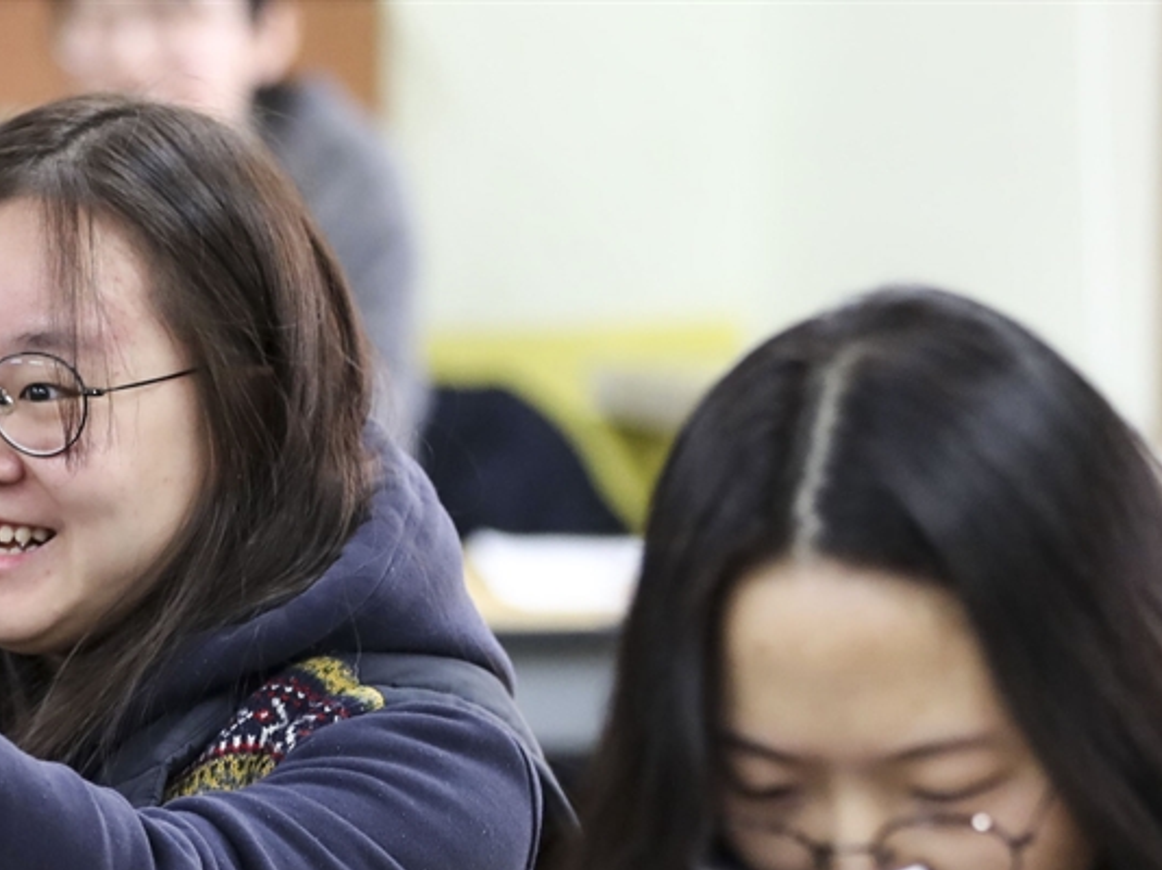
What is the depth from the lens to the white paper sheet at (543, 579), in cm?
842.0
